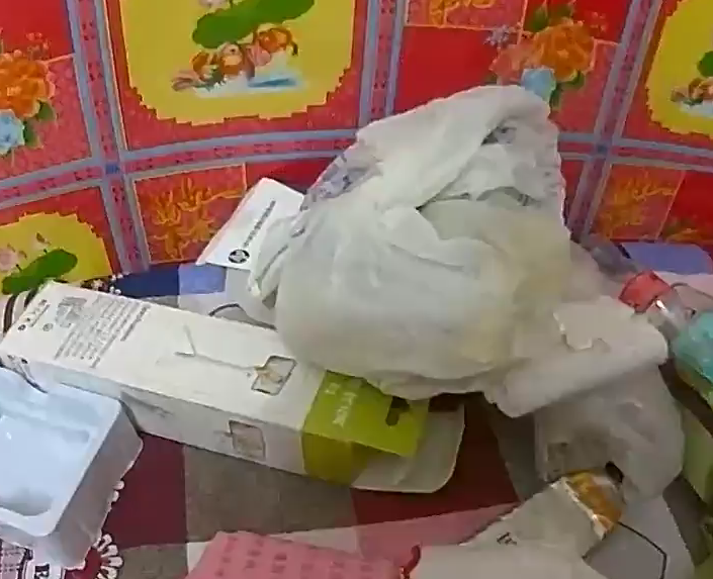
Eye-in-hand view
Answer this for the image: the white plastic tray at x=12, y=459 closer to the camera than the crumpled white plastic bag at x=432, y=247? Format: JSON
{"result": false}
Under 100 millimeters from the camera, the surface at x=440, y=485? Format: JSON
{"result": false}
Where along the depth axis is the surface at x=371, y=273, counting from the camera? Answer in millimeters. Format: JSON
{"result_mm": 234}
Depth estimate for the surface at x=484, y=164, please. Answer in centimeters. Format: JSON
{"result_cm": 23.9}
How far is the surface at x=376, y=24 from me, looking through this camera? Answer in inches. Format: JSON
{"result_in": 12.0}
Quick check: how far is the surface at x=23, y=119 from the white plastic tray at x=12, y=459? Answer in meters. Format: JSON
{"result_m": 0.177}
